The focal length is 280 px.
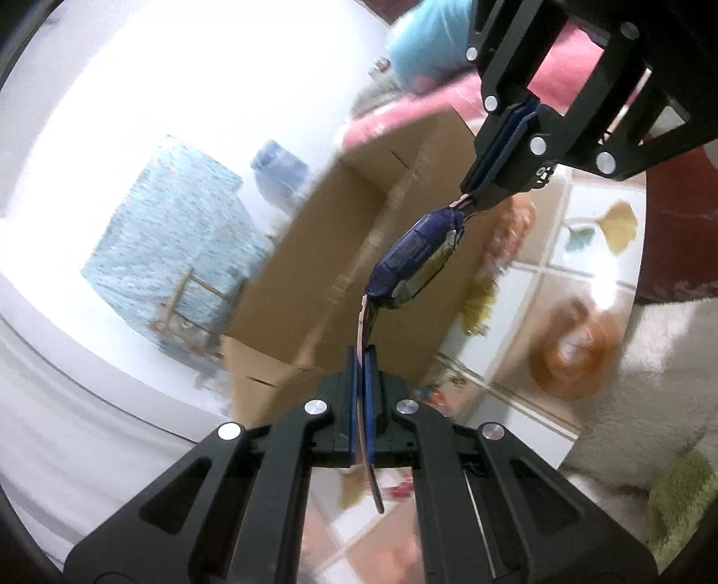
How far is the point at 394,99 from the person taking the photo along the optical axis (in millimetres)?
612

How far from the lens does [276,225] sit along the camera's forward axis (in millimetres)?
2041

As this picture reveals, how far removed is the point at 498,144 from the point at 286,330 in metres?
0.384

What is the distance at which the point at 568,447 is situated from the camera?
0.363 feet

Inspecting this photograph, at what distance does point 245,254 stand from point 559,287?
2.068 metres

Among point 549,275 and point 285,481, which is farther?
point 549,275

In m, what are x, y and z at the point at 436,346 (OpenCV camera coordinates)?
(0.063, 0.050, 0.225)

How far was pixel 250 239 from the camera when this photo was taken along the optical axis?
1.949m

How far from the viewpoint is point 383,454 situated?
0.064 m

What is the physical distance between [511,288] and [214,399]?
1.878m

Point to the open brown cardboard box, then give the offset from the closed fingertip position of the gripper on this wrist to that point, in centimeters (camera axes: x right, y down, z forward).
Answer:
(341, 251), offset (-3.3, -9.0, 30.1)

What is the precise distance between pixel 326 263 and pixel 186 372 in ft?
5.866

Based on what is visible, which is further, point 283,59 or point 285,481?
point 283,59

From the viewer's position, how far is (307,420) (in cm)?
7.0

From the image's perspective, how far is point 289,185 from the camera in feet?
6.253

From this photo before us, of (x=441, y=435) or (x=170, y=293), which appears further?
(x=170, y=293)

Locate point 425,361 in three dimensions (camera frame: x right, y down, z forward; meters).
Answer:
(0.052, 0.062, 0.220)

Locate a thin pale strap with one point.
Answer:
(363, 323)

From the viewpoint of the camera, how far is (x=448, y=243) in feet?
0.325
